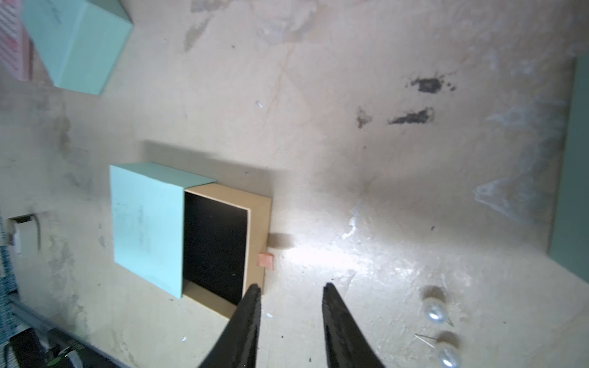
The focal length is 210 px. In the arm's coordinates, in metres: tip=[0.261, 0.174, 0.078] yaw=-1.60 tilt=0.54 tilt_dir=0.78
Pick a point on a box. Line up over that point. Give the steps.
Box: at (191, 226)
Going straight down, the gripper lands at: (326, 246)
Error right in the image ≈ -0.108 m
Error up in the image ≈ 0.008 m
Image right, in the arm's axes = (cos(yaw), sin(yaw)) = (cos(-1.60), sin(-1.60)) = (-0.029, -1.000)
Image up, in the arm's axes = (-sin(yaw), cos(yaw)) = (1.000, -0.029)
Move = error right × image right + error up × image up = -0.108 × (-0.029, -1.000) + 0.008 × (1.000, -0.029) = (0.011, 0.108) m
New position = tip + move = (0.261, 0.174) + (0.011, 0.108) = (0.272, 0.282) m
Distance to move = √(0.011² + 0.108²) = 0.109 m
Lined up to begin with (within 0.02 m)? 0.109 ≥ 0.02, so no
